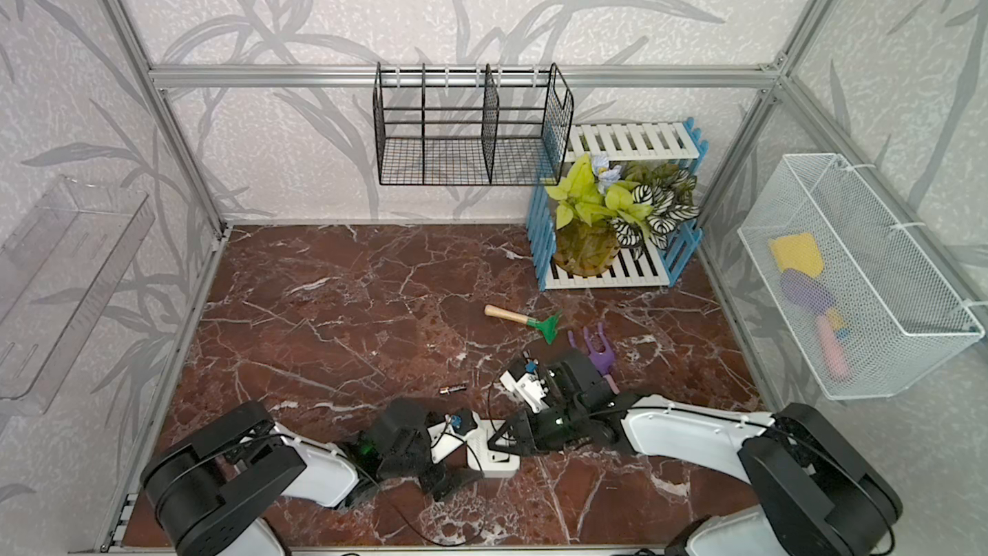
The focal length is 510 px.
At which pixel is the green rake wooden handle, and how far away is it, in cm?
(547, 325), 104.4 cm
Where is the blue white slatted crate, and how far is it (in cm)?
(658, 262), 113.8 cm
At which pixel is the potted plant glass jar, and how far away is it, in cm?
(608, 210), 91.7 cm
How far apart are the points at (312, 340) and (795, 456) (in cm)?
80.6
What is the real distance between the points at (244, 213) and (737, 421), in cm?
111.3
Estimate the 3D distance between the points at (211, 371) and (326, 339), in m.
0.226
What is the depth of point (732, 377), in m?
0.971
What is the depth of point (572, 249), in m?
1.120
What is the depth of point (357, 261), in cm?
116.2
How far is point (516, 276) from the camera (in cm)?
113.6
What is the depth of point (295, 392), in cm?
95.6
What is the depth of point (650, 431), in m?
0.610
